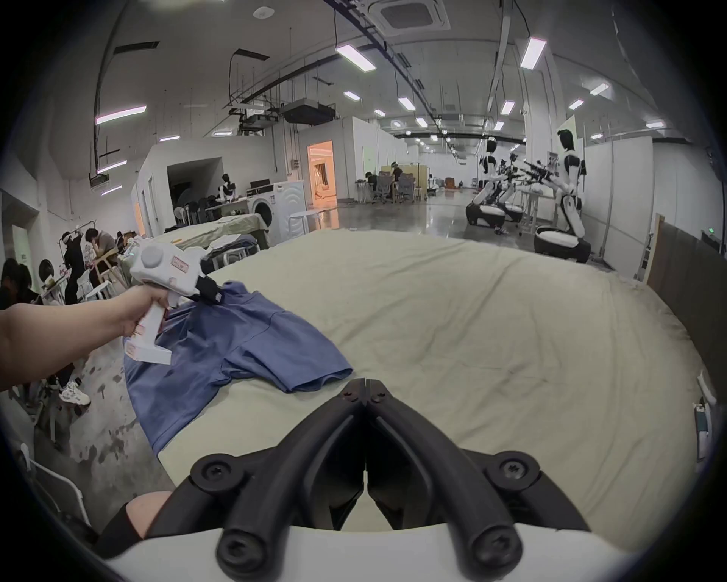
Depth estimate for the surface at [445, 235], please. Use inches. 120.1 in
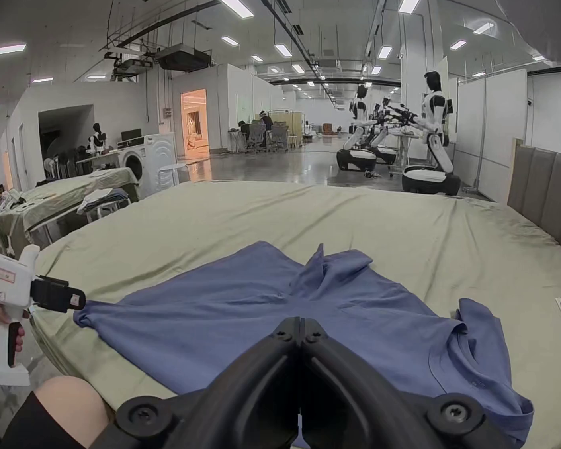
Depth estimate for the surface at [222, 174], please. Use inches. 171.1 in
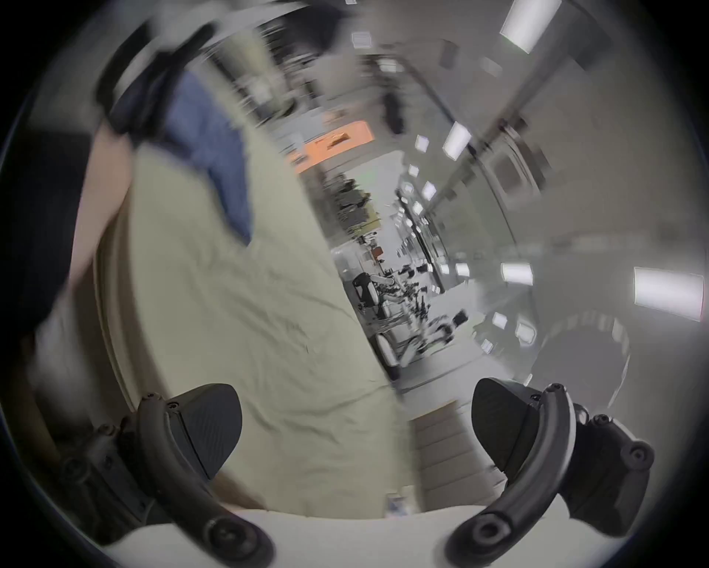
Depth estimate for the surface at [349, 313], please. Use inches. 44.0 in
